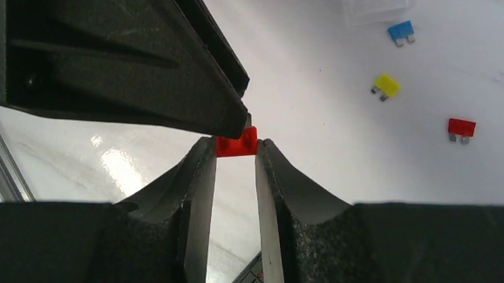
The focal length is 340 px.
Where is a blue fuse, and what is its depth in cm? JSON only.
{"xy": [401, 31], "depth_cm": 29.2}
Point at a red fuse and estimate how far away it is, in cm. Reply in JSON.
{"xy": [463, 128], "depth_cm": 27.2}
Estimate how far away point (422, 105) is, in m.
0.282
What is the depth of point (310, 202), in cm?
7.8
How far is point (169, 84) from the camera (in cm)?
11.9
